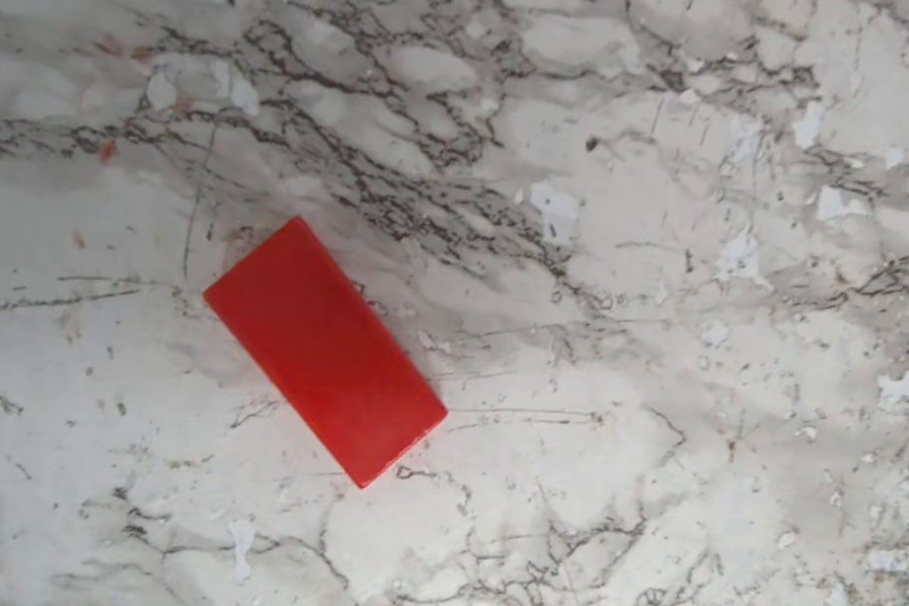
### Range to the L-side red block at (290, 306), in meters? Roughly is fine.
0.16

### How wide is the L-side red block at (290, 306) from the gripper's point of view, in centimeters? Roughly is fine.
3

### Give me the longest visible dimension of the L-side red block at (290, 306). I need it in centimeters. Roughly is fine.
6

